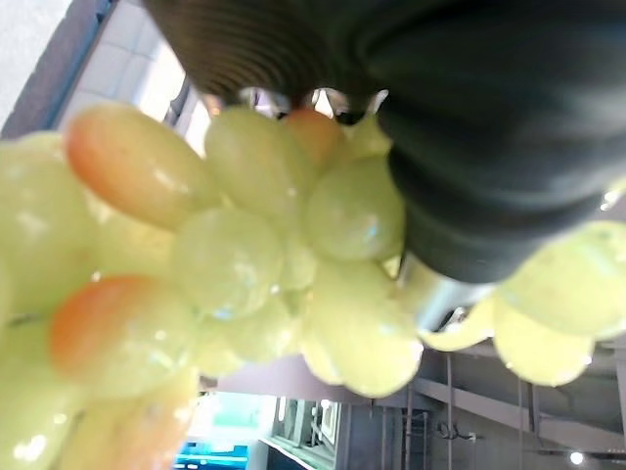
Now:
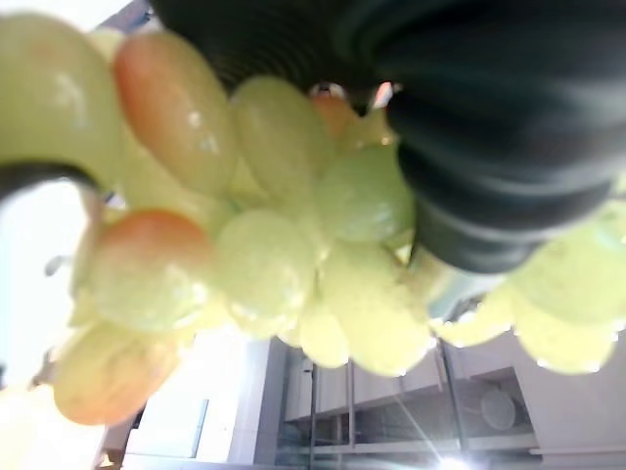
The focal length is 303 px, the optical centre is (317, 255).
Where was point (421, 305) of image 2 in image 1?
moved
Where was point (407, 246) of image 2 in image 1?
moved
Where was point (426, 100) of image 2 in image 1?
on the gripper
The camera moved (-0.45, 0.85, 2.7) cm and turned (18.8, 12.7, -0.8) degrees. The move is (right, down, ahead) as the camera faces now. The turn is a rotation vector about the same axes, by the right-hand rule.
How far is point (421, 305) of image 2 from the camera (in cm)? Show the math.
Same point in image 1: it moved, so can't triangulate
Depth by eye ~ 7.9 cm
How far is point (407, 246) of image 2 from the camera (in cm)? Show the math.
Same point in image 1: it moved, so can't triangulate
Depth by eye ~ 7.8 cm
